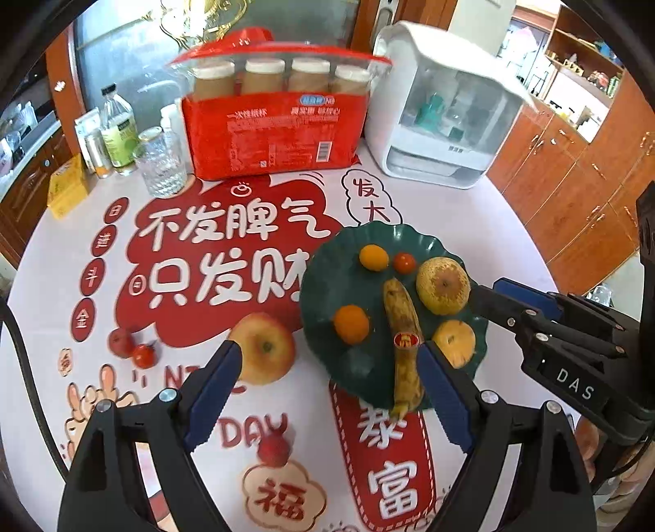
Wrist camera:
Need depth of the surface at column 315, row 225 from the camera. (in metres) 0.349 m
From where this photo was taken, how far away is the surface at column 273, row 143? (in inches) 13.3 in
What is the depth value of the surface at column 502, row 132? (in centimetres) 33.5 cm
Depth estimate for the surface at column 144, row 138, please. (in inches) 13.0 in
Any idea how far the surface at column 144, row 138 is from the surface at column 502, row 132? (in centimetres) 68.7 cm
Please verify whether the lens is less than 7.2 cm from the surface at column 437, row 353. no
